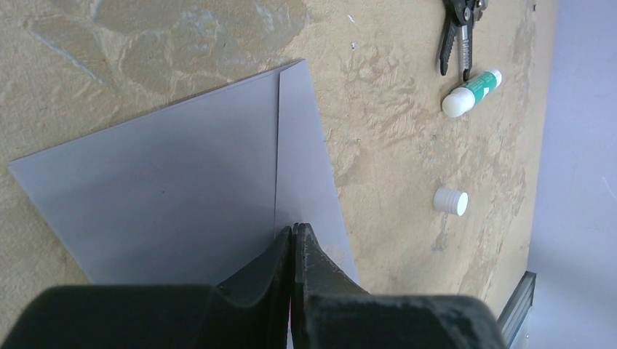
Query: Range to the envelope at pixel column 182, row 182? In inches, please. Answer in a sentence.
Result: From where the picture was taken, the envelope at pixel column 182, row 182 is about 4.4 in away.
Query: What's the range from the camera to pixel column 536, row 129? In inches, please. Tell me briefly.
Result: Pixel column 536, row 129 sits 18.3 in from the camera.
Query: Who's farther from the camera here, pixel column 353, row 286 or pixel column 483, row 251? Answer in a sentence.
Result: Measured from the camera, the farther of pixel column 353, row 286 and pixel column 483, row 251 is pixel column 483, row 251.
Query: So how far away from us is pixel column 442, row 153 in this picture? In inches, please. Answer in a sentence.
Result: The camera sees pixel column 442, row 153 at a depth of 10.1 in.
Query: Of pixel column 598, row 227 and pixel column 474, row 160, which lies nearer to the camera? Answer in a sentence.
Result: Of pixel column 598, row 227 and pixel column 474, row 160, the shallower in depth is pixel column 474, row 160.
